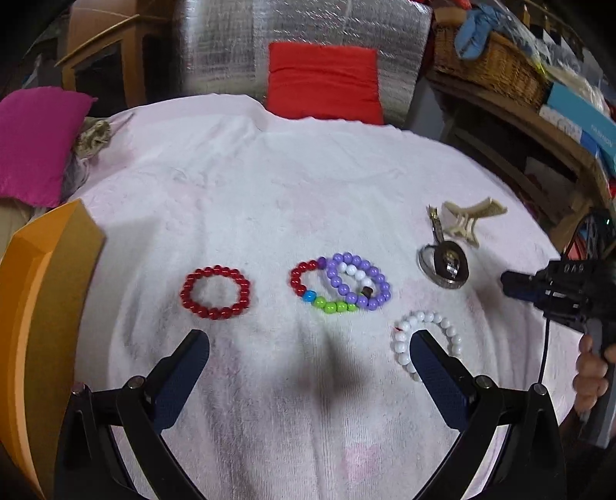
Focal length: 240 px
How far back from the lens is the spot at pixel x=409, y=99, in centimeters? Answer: Estimated at 77 centimeters.
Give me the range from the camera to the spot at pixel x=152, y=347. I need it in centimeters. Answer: The camera is 15 centimeters from the spot at pixel x=152, y=347.
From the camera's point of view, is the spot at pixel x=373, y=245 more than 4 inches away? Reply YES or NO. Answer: YES.
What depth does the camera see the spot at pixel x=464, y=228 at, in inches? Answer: Roughly 10 inches from the viewpoint.
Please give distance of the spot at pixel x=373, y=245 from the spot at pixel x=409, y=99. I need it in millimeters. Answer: About 951 millimeters apart.
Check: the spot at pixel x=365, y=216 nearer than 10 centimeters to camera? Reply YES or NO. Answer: NO.
